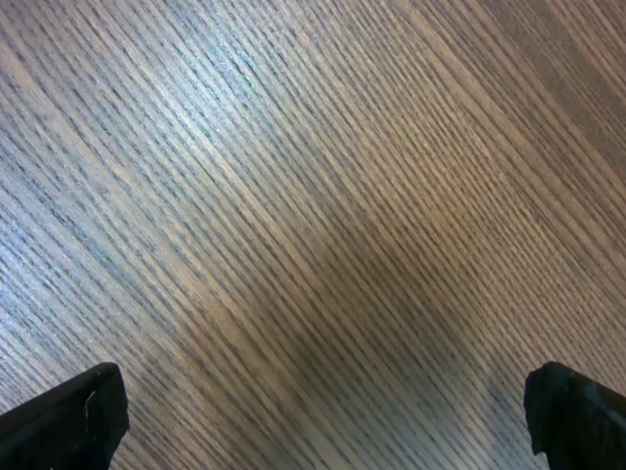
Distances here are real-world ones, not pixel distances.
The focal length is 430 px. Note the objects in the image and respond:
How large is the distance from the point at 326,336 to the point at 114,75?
9.2 centimetres

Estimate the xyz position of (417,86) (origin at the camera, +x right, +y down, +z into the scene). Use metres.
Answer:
(0.030, -0.042, 0.120)

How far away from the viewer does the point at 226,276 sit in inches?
4.72

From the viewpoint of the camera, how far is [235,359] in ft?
0.398

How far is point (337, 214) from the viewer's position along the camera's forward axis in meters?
0.121

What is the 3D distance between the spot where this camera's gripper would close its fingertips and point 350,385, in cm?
3.1

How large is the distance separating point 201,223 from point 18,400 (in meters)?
0.069

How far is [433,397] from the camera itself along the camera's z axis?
12.5 centimetres

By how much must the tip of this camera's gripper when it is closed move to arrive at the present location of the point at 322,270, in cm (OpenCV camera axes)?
(-0.1, -2.4, 2.6)

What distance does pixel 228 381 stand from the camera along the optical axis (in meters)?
0.122

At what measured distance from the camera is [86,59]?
0.115 m

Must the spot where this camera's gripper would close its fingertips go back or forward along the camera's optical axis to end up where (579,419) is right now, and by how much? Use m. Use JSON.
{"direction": "back", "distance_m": 0.018}

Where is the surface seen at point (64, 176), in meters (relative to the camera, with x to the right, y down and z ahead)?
(-0.066, -0.016, 0.116)

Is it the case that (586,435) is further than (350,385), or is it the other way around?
(350,385)

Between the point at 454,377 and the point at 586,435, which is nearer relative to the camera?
the point at 586,435

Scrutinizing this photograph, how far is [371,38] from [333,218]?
52mm

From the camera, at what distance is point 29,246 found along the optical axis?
0.383 feet

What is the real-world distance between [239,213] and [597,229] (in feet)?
0.356

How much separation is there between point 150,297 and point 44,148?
0.158 ft

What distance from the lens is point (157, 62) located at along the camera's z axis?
11.6 centimetres

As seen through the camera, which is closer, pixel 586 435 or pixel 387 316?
pixel 586 435

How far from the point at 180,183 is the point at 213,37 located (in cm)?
4.1

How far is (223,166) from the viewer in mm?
118

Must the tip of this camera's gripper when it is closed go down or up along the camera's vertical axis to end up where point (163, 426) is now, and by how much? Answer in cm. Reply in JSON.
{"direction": "down", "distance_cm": 2.0}

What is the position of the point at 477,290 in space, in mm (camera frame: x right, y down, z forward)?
(49, 17, 124)
